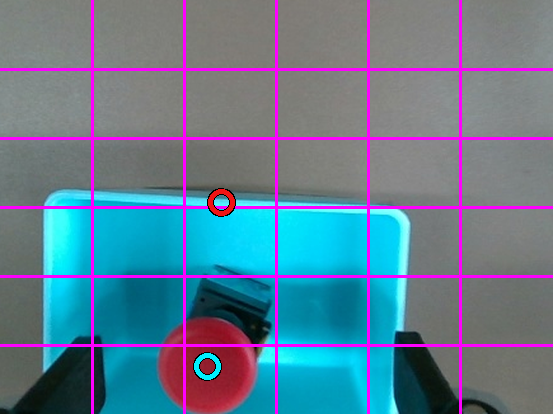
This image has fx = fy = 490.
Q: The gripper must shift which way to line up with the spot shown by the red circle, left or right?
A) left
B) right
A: A)
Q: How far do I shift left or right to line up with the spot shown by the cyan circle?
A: Left 1.8 cm
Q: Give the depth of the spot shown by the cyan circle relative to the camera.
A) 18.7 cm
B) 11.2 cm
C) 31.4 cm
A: A)
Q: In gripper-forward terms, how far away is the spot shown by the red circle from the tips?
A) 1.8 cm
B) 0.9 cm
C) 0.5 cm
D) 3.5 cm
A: D)
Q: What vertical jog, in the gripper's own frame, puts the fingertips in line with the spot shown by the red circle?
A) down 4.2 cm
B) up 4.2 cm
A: B)
